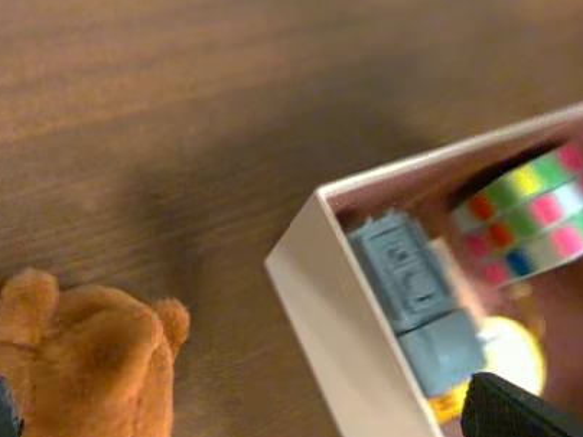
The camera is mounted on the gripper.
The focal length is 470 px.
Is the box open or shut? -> Open at the top.
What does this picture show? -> A fuzzy orange-brown plush toy sits on a dark wooden surface beside a white box holding a colorful puzzle cube, a grey-blue object and a few other items.
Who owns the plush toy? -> I can't tell from the photo who owns it.
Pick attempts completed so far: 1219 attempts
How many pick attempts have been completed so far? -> 1219 pick attempts have been completed so far.
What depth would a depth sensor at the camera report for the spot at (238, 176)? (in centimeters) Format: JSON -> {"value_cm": 30.2}
